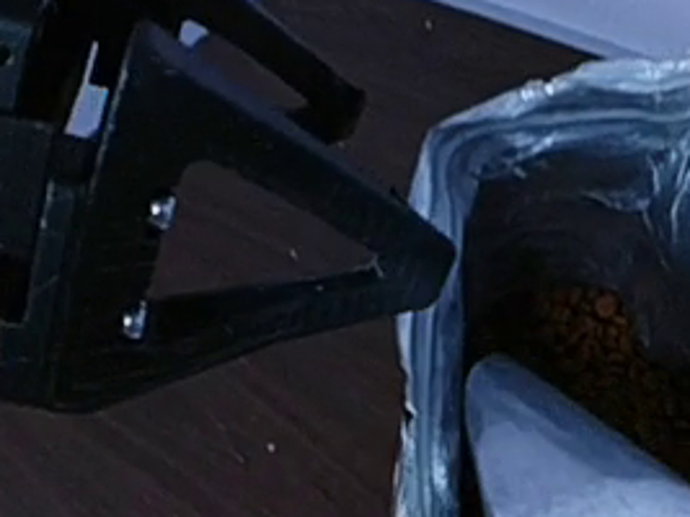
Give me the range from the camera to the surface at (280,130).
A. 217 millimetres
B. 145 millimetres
B
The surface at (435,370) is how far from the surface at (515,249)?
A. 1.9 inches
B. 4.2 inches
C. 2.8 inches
B
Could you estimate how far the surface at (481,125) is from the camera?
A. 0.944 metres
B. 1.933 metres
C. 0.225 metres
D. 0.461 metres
C
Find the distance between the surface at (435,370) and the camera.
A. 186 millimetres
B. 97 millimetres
A
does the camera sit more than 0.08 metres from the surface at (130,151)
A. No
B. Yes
B
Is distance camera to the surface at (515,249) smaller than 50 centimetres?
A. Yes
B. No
A
